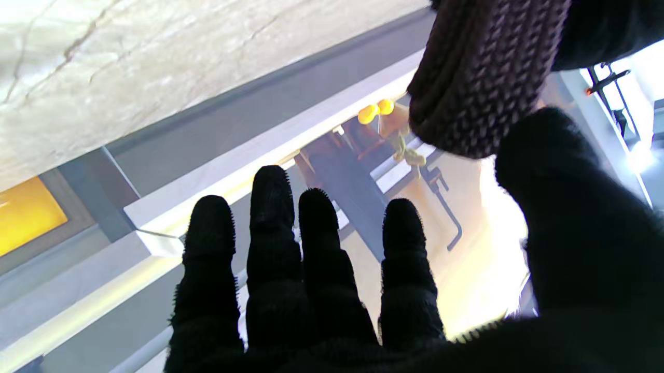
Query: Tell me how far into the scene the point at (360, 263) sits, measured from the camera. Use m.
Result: About 0.467 meters
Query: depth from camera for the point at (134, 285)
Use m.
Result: About 0.344 meters
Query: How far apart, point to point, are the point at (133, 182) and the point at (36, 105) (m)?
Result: About 0.167 meters
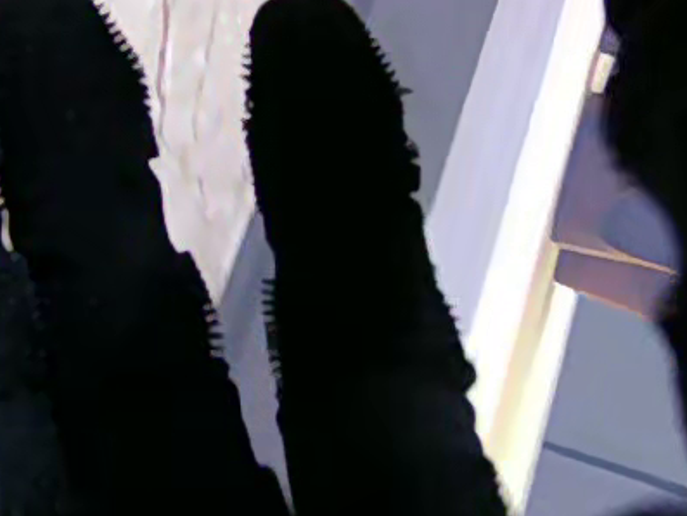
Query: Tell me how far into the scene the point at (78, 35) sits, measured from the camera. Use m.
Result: About 0.103 meters
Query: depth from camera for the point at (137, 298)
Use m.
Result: About 0.105 meters
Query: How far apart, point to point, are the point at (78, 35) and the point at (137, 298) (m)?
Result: About 0.031 meters
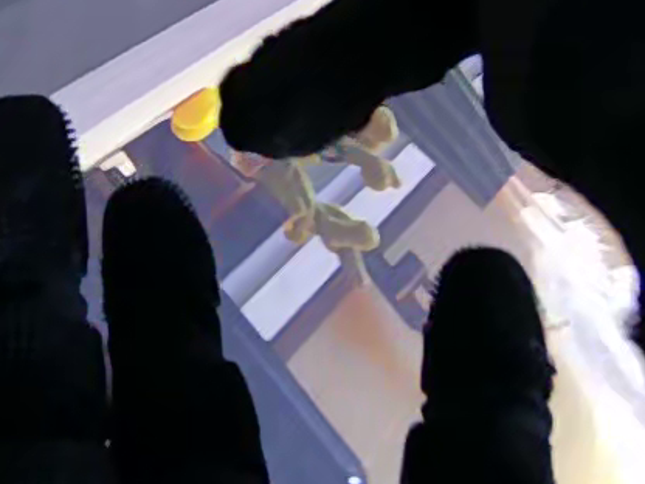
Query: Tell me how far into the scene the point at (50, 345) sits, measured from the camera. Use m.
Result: About 0.094 meters
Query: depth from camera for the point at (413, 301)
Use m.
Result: About 0.613 meters
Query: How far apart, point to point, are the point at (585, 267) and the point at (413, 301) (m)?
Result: About 0.205 meters
